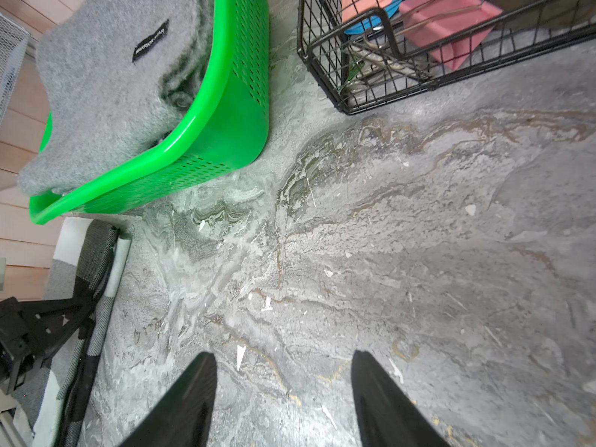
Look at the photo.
Check whether the point at (169, 425) lies at a greater depth than the point at (230, 111). Answer in JSON.
Answer:
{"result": false}
what depth is the point at (23, 77) at
I need it in m. Answer in JSON.
Answer:
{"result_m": 0.513}
camera to the point at (508, 164) distance pls
I need it in m. Answer in JSON.
Answer:
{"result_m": 0.147}
the depth at the point at (554, 434) in m? Answer in JSON.
Answer:
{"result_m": 0.118}
In the actual world, the point at (191, 271) is how far from the point at (554, 434) in m? Answer in JSON.
Answer:
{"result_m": 0.285}
the depth at the point at (523, 315) in m? Answer in JSON.
Answer:
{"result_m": 0.131}
